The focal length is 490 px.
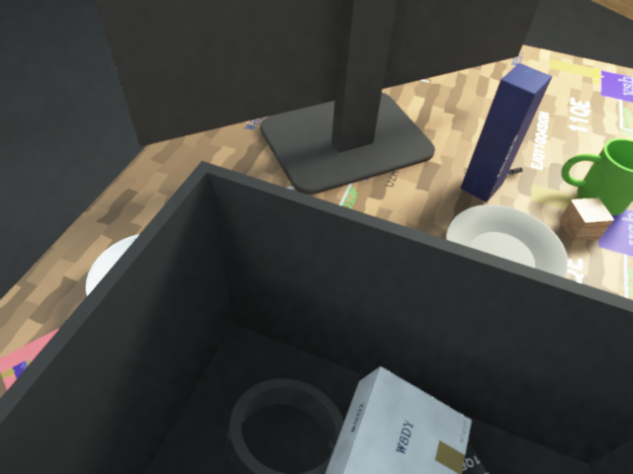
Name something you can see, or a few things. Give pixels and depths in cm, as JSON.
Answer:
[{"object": "mug", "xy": [606, 175], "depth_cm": 61.5}, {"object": "monitor", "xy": [302, 66], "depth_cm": 59.3}, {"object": "box", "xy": [504, 129], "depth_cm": 57.2}]

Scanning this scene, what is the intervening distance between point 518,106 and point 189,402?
46.3 centimetres

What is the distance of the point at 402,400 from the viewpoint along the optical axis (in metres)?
0.374

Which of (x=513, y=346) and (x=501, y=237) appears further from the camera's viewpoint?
(x=501, y=237)

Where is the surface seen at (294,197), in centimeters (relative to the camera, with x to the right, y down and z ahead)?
(-1.5, -2.8, 34.2)

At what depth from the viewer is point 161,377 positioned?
39.5 cm

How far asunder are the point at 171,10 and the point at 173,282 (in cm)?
28.5

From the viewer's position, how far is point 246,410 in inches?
15.85

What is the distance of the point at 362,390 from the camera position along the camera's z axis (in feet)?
1.281

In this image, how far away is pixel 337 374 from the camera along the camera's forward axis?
49.0 centimetres

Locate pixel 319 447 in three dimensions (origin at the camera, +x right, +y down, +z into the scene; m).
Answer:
(0.003, 0.190, 0.445)

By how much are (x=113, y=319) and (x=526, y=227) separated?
0.498 meters

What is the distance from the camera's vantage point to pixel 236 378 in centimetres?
48.3

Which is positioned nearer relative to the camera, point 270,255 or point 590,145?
point 270,255

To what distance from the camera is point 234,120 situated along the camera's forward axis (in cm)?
61.0

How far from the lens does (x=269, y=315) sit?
47.6 cm

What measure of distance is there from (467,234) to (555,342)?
27.7cm
